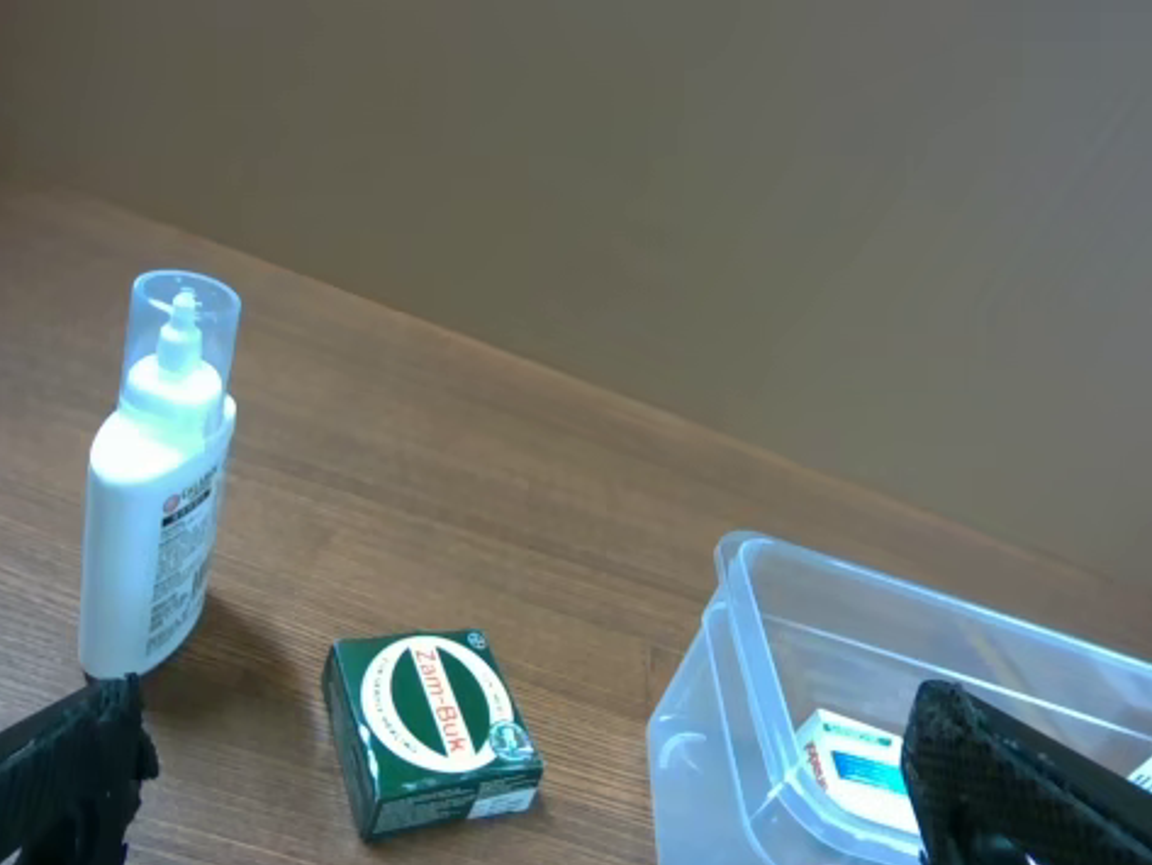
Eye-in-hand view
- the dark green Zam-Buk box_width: 2.5 inches
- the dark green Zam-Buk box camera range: 10.2 inches
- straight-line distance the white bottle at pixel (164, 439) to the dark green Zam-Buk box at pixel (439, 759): 5.2 inches
